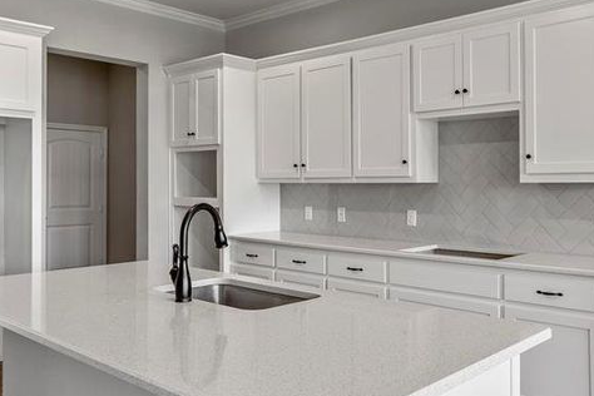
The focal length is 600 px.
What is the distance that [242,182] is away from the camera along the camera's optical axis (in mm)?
4881

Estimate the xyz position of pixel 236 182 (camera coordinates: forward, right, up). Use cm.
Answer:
(482, -48, 13)

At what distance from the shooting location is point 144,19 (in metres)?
5.15

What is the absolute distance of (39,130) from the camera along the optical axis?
417 cm

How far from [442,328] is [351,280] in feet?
7.29

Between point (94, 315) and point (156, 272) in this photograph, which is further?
point (156, 272)

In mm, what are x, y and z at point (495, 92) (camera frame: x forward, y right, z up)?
(3410, 1149, 612)

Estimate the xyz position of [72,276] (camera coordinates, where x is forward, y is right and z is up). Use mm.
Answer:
(2712, -986, -343)

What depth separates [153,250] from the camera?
17.2 feet

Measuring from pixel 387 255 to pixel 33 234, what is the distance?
2.36 meters

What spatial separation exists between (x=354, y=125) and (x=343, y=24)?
103 cm

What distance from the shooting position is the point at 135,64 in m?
5.21

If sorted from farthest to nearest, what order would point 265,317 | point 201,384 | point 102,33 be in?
point 102,33, point 265,317, point 201,384

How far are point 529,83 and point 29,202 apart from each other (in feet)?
10.8

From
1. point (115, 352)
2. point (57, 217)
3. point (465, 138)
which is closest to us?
point (115, 352)

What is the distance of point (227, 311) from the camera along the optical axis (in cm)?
200

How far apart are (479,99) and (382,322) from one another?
2.09 m

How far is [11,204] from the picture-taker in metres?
4.45

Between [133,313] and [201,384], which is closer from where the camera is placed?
[201,384]

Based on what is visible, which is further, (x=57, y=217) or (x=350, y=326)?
(x=57, y=217)

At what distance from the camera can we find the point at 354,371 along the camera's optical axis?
1.34 m

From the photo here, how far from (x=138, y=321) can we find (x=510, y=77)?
8.14ft

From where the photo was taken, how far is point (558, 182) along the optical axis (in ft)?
10.7
